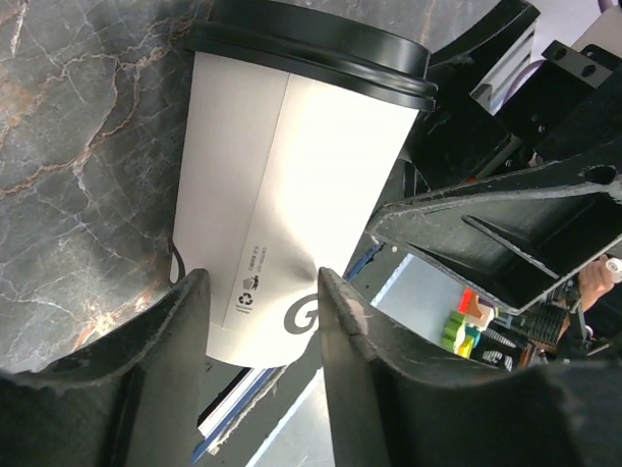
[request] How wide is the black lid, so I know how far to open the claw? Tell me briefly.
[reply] Looks like 1.9 centimeters.
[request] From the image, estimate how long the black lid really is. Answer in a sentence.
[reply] It measures roughly 7.0 centimeters.
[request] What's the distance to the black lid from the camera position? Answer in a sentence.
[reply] The depth is 12.2 centimeters.
